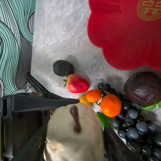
Q: I'm trying to tell which is farther from the camera, the dark plum seen at 144,88 or the pear seen at 74,132.
A: the dark plum
Q: Give me the direct distance from pixel 39,78 to the bowl seen at 137,41. (Unit: centimeters)
A: 47.9 cm
Q: the black fruit seen at 63,68 vs pixel 128,66, which is further away
A: the black fruit seen at 63,68
Q: Okay, pixel 55,34 versus the bowl seen at 137,41: which one's closer to the camera?
A: the bowl seen at 137,41
Q: Pixel 50,146 vs pixel 20,43: is the first one farther from the camera?
A: no
Q: Any idea how far the pear seen at 74,132 is from the dark plum seen at 144,88? (Unit: centimeters)
A: 14.1 cm
Q: Pixel 127,72 or pixel 39,78: which one is nearer the camera?
A: pixel 127,72
